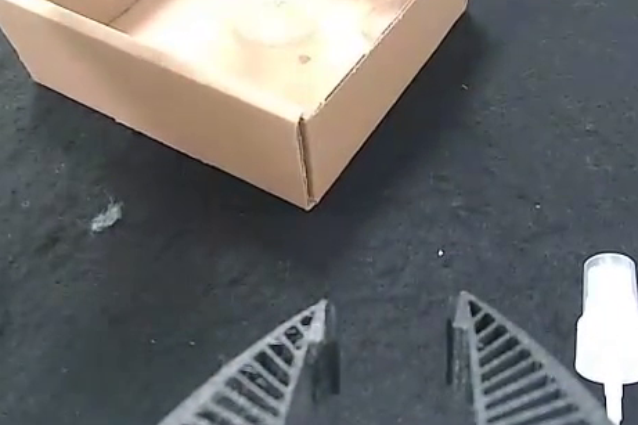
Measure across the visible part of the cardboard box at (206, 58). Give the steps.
True size ~ 18.0 cm
Edge pixels: (20, 58), (428, 58)
Size in pixels = 428 - 20 = 408 px
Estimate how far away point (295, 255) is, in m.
0.238
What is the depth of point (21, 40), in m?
0.261
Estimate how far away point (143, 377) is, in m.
0.211
